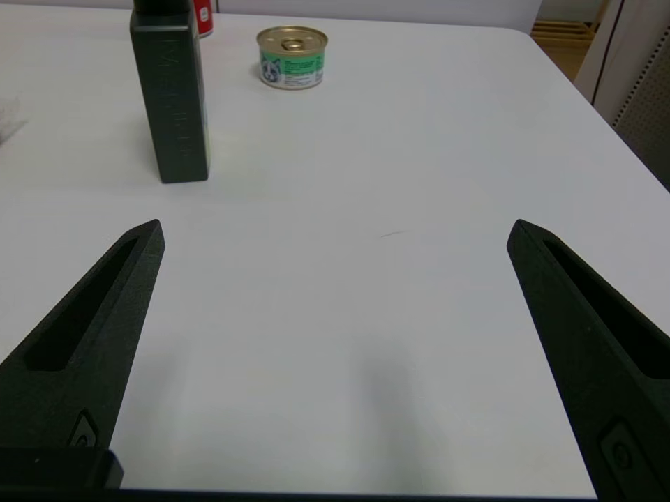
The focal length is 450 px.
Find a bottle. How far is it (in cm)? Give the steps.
Position in the image: (175, 127)
Edge pixels: (142, 93), (202, 86)
Span in pixels = √((202 − 142)² + (93 − 86)²) = 60 px
True span ≈ 3.6 cm
Distance = focal length × true span ÷ span in pixels = 450 × 3.6 ÷ 60 = 27.0 cm
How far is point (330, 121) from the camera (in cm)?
38.3
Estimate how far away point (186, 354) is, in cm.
22.1
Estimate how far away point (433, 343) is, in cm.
22.4
